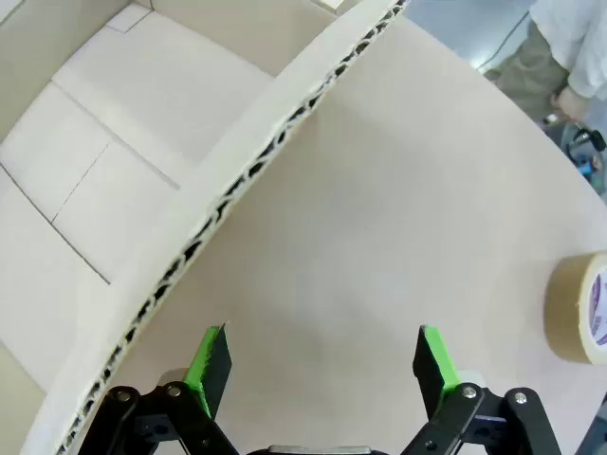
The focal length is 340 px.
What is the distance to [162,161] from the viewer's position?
0.834 ft

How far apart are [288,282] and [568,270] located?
0.264 metres

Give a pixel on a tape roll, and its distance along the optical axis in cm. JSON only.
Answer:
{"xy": [580, 307], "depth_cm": 22.6}

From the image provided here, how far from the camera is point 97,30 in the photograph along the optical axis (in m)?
0.268

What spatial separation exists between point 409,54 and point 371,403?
1.049 ft

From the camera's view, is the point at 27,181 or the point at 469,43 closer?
the point at 27,181

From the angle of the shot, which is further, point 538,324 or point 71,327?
point 538,324

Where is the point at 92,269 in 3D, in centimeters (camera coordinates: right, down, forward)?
(-16.7, 2.7, 23.5)

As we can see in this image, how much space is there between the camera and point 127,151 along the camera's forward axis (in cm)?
25.2

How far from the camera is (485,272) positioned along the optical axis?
0.889 ft

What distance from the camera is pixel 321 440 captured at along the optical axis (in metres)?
0.234

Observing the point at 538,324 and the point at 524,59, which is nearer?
the point at 538,324

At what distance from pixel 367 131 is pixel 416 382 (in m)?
0.211

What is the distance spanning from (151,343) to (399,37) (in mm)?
360

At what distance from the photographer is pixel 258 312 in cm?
24.5

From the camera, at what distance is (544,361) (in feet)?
0.869

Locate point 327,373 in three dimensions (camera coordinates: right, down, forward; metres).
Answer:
(0.017, 0.103, 0.243)

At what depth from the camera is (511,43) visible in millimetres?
1459
